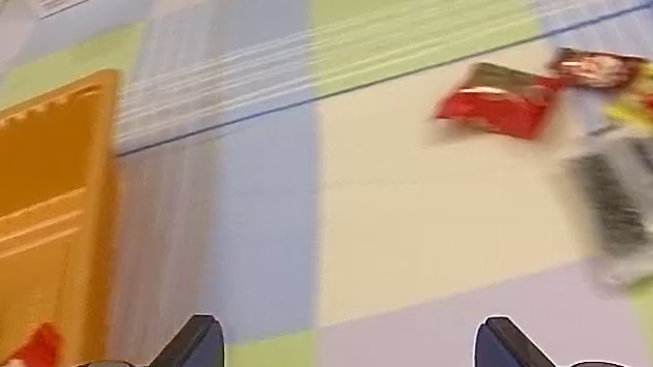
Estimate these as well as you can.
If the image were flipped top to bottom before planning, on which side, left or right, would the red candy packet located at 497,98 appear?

Right

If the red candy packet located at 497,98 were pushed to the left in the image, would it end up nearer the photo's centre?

Yes

